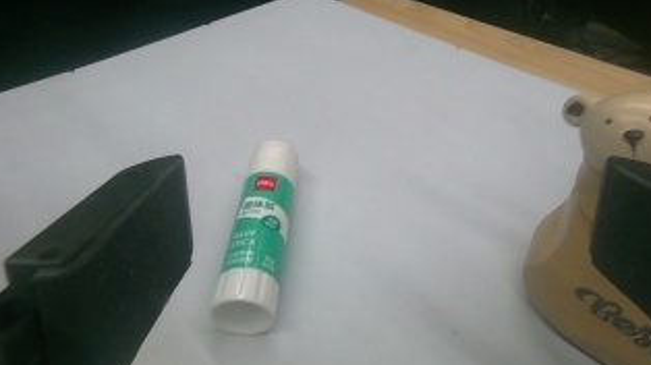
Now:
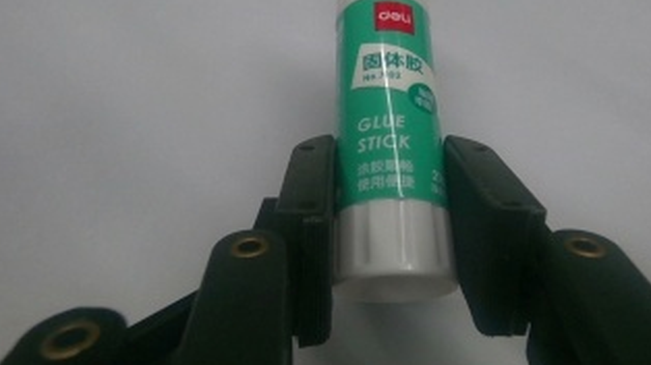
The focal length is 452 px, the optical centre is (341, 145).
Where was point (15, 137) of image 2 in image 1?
[32, 227]
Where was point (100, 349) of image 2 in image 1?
on the gripper
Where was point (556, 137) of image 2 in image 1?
[393, 223]
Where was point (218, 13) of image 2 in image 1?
[182, 145]
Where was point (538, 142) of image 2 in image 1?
[379, 226]
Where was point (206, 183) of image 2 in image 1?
hidden
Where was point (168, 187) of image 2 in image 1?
hidden
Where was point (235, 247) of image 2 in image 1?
on the gripper
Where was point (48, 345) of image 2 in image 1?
on the gripper
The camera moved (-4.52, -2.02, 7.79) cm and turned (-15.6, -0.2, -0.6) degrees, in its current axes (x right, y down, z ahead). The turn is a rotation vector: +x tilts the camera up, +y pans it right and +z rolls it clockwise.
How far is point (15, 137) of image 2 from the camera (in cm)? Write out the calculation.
Match in image 1: (32, 227)
Lens distortion: small
Without the rotation = (32, 227) rotated by (15.6, 0.2, 0.6) degrees = (37, 100)
Parallax in y = 100 − 137 = -37 px
Pixels from centre = 100 − 145 = -45 px
Depth = (focal length × move down − pixels from centre × move ahead) / parallax = (452 × (-2.02) − (-45) × 7.79) / (-37) = (-913.04 − (-350.55)) / (-37) = -562.49 / (-37) = 15.2 cm
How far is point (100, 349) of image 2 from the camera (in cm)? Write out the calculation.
Match in image 1: it moves with the camera, so can't triangulate
Depth ≈ 5.2 cm
